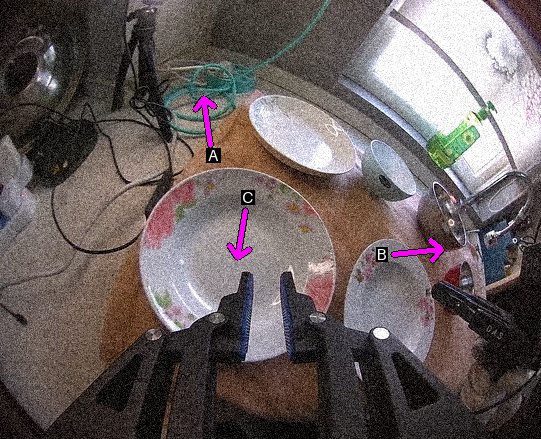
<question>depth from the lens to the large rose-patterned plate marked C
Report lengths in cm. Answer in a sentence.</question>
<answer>That's 20.0 cm.</answer>
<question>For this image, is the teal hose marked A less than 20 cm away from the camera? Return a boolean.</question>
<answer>false</answer>
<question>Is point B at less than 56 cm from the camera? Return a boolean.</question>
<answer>true</answer>
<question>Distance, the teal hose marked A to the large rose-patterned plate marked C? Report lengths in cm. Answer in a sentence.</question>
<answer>I get 31.1 cm.</answer>
